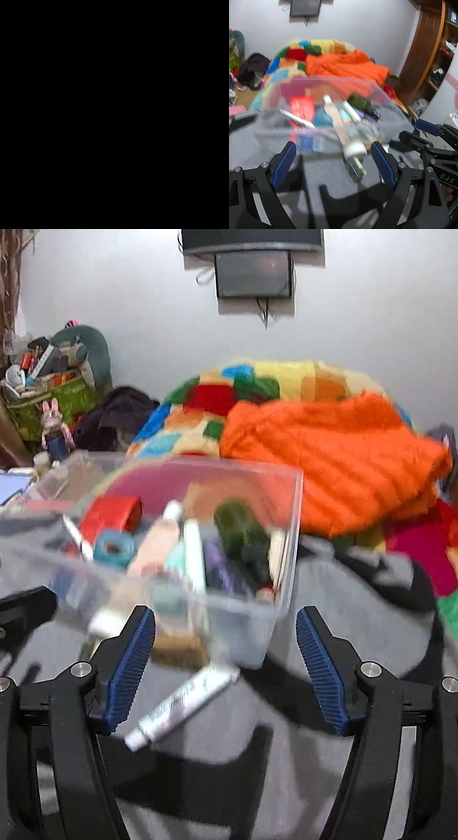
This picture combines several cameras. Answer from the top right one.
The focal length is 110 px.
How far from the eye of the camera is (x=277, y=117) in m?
0.204

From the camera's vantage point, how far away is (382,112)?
0.856 ft

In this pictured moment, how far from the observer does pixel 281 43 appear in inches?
45.44

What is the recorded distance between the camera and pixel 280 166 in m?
0.066

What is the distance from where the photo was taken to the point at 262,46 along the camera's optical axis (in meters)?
1.023

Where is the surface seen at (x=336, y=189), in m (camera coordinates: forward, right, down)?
(0.140, -0.008, 0.117)

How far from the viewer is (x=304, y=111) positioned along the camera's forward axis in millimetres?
221

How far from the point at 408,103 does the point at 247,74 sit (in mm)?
1910

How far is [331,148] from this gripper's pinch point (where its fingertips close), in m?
0.053

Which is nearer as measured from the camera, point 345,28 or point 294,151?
point 294,151

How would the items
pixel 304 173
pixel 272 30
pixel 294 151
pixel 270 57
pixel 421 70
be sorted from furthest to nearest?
1. pixel 421 70
2. pixel 270 57
3. pixel 272 30
4. pixel 304 173
5. pixel 294 151

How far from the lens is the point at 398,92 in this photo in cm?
200.6

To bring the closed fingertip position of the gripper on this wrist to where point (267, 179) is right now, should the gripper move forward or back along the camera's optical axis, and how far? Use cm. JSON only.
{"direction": "back", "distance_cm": 8.2}

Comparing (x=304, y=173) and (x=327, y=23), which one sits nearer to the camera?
(x=304, y=173)

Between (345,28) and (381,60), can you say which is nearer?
(345,28)

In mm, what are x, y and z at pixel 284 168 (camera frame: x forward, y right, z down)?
(72, -48, 45)

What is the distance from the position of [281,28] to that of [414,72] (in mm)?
2455

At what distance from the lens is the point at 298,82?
0.231 metres

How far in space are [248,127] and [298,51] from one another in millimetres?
678

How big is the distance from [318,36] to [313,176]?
5.653 ft

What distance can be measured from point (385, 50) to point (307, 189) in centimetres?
227.8

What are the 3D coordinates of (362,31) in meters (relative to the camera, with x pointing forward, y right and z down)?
(1.376, 0.344, -1.337)

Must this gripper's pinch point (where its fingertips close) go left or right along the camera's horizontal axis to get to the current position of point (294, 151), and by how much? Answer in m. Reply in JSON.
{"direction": "left", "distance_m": 0.038}

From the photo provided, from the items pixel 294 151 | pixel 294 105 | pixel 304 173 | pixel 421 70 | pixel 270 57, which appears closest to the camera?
pixel 294 151

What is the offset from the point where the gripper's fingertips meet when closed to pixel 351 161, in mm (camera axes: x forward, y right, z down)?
(31, 26, 40)

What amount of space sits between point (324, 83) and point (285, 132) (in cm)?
17.0

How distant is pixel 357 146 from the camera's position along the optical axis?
16.6 centimetres
